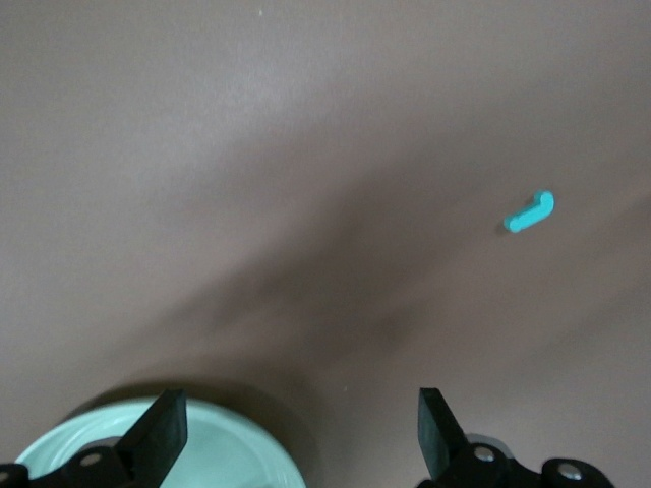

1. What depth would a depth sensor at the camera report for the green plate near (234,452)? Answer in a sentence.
Its depth is about 26.8 cm.
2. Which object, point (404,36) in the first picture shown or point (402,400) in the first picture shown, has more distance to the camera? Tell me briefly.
Farther: point (402,400) in the first picture shown
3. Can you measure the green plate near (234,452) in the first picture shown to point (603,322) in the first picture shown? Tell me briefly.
About 28.1 cm.
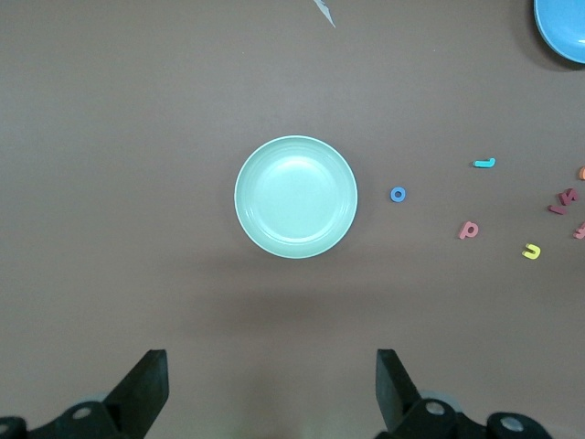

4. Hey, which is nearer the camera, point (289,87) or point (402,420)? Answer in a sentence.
Point (402,420) is in front.
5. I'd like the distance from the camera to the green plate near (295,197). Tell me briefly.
Roughly 58.5 cm from the viewpoint.
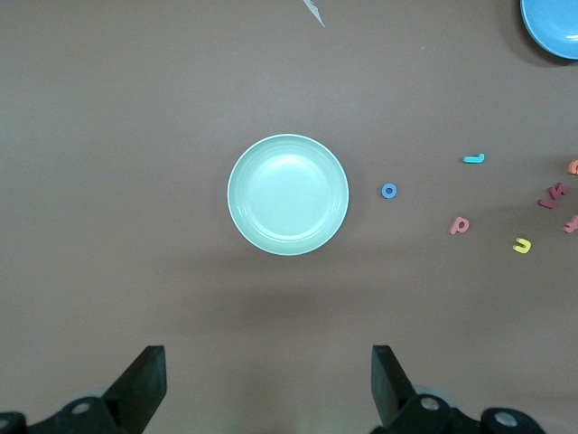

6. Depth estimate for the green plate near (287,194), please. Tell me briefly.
About 58.5 cm from the camera.
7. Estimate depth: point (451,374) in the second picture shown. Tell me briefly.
About 64.0 cm.
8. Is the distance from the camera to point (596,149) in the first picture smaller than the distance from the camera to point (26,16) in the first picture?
No.
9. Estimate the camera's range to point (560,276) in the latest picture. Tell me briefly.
61.2 cm, roughly.
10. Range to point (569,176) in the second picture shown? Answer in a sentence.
Point (569,176) in the second picture shown sits about 58.5 cm away.
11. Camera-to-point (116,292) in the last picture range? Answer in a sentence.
Point (116,292) in the last picture sits about 61.8 cm away.
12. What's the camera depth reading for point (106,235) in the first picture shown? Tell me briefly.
Depth: 22.9 cm.
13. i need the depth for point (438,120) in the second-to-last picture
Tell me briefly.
Roughly 57.2 cm.
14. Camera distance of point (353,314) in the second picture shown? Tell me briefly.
62.2 cm from the camera.
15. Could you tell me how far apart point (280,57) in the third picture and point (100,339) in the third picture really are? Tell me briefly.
~58.4 cm
